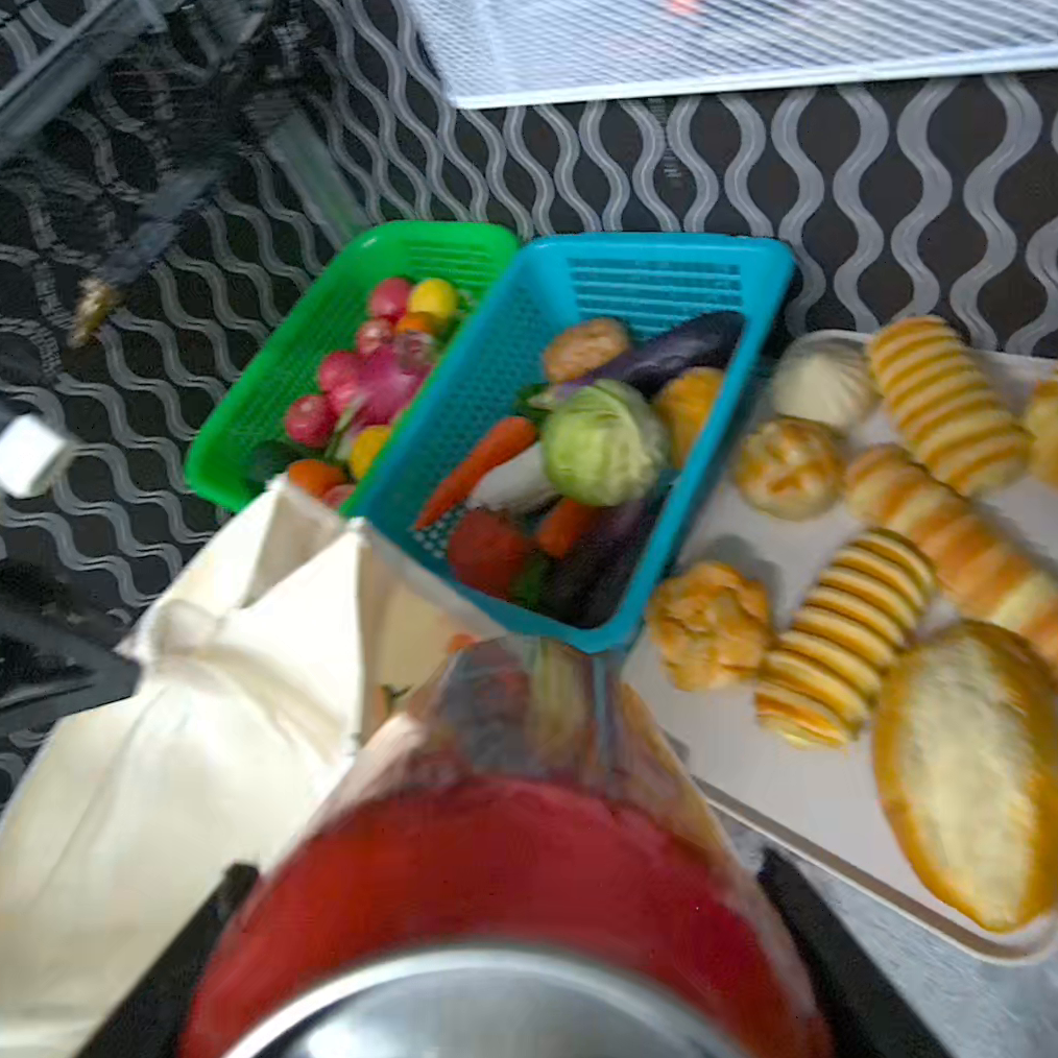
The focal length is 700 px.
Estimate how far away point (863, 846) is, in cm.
40.9
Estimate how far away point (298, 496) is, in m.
0.338
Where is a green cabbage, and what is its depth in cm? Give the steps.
Pixel: (605, 442)
Edges: (553, 483), (654, 412)
Size in pixels = sqrt((654 - 553)**2 + (483 - 412)**2) = 123 px
Physical size ~ 9.0 cm
Distance = focal length * physical size / size in pixels = 700 * 9.0 / 123 = 51.2 cm
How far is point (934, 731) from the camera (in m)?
0.376
